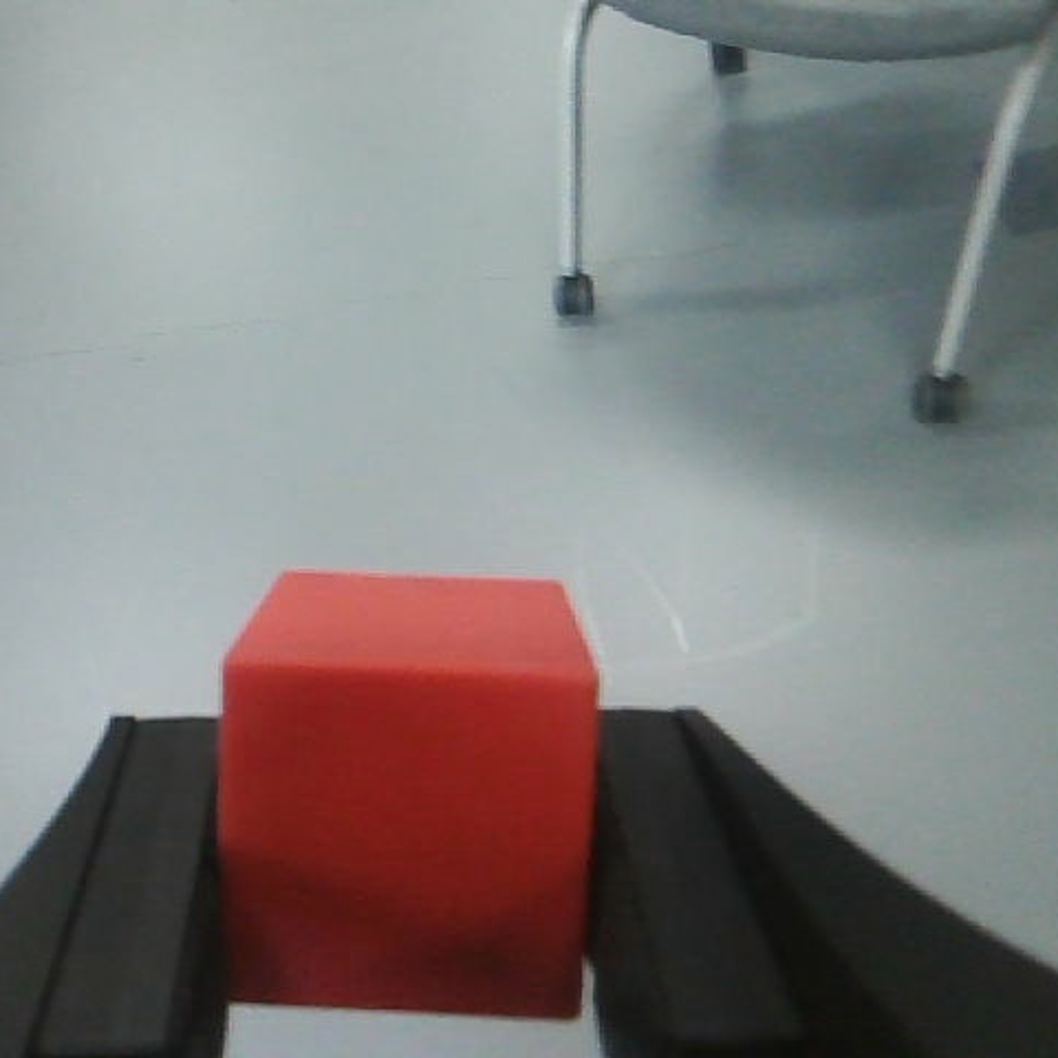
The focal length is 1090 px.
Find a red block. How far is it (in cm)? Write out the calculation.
Location: (411, 717)
Opposite edges: (221, 783), (590, 801)
Size in the image = √((590 − 221)² + (801 − 783)²) = 369 px
Actual size ≈ 3.9 cm
Depth = focal length × actual size / size in the image = 1090 × 3.9 / 369 = 11.5 cm
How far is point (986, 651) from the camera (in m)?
1.09
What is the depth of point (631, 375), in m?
1.39
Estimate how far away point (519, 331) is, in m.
1.45
